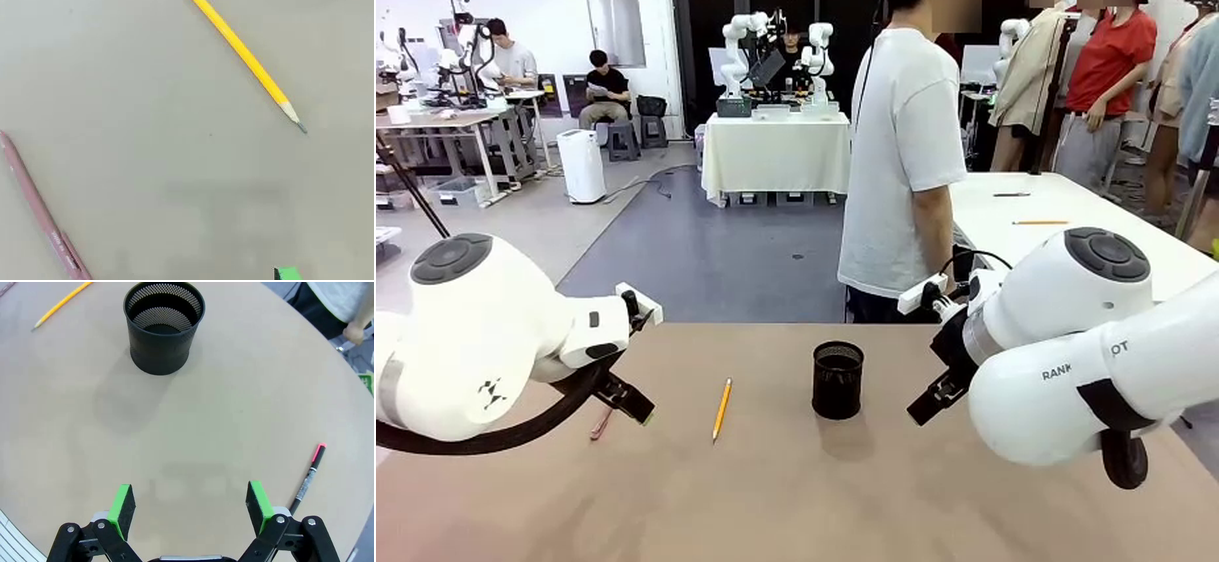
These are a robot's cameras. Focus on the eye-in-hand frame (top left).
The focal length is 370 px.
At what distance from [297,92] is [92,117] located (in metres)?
0.152

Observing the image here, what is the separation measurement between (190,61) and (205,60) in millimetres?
11

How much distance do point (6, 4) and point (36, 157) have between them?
160 millimetres

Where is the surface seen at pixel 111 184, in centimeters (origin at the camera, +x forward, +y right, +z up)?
(25.7, -5.4, -3.2)

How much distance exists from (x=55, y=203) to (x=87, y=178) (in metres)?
0.031

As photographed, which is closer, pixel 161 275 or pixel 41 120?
pixel 161 275

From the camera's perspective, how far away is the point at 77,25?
28.9cm

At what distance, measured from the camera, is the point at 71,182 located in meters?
0.261

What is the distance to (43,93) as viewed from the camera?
279 mm

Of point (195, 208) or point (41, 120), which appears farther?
point (41, 120)

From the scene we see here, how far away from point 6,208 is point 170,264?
0.452 ft

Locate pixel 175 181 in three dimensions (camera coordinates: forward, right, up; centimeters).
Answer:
(25.2, -0.8, -2.9)

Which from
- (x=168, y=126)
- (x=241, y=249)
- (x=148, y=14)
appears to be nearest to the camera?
(x=241, y=249)

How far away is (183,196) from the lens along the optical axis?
0.819ft

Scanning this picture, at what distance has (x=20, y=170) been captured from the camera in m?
0.264

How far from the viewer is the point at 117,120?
10.49 inches

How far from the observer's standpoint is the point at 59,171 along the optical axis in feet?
0.865

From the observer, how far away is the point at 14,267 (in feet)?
0.826

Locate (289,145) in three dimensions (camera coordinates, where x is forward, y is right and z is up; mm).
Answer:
(249, 72, -3)

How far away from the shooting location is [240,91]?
0.856 feet

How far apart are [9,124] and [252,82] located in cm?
19.5

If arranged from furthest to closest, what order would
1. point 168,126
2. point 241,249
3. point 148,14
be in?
point 148,14 → point 168,126 → point 241,249

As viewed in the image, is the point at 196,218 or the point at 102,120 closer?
the point at 196,218
